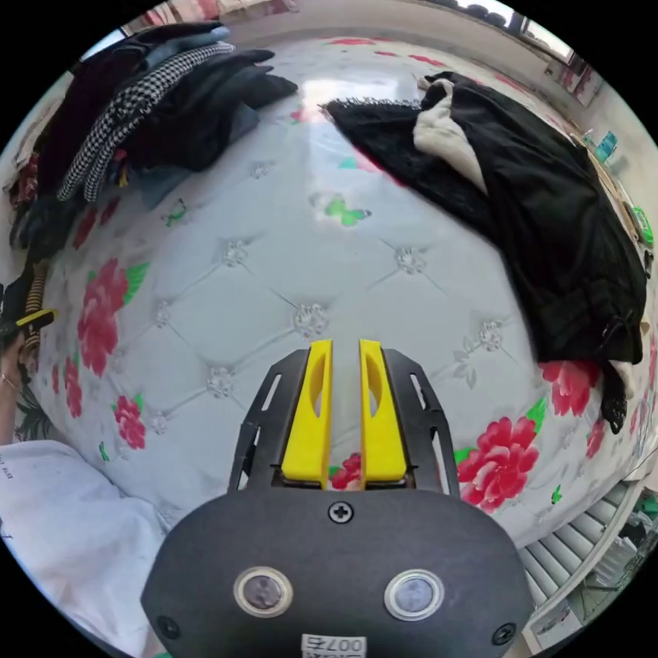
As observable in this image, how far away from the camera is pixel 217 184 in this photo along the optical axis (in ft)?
0.943

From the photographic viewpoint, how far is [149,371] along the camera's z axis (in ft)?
0.807

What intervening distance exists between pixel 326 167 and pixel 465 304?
28.2 cm

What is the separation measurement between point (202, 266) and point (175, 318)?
0.271ft

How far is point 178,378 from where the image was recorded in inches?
9.50

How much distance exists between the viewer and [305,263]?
252 mm

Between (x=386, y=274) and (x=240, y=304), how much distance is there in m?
0.182

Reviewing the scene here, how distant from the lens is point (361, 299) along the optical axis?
0.242m

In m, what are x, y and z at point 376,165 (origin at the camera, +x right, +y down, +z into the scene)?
(0.073, -0.257, 0.274)

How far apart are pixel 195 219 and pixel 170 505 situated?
0.477 metres

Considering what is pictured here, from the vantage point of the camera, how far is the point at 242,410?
0.231m

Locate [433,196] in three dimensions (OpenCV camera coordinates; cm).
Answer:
(15.0, -19.5, 25.5)

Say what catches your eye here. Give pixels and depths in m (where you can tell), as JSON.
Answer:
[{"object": "black pants", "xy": [568, 234]}, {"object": "radiator", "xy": [574, 552]}, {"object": "white flowered quilted bed", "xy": [301, 227], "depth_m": 0.261}]

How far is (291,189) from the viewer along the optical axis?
273mm

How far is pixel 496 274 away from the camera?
0.782ft
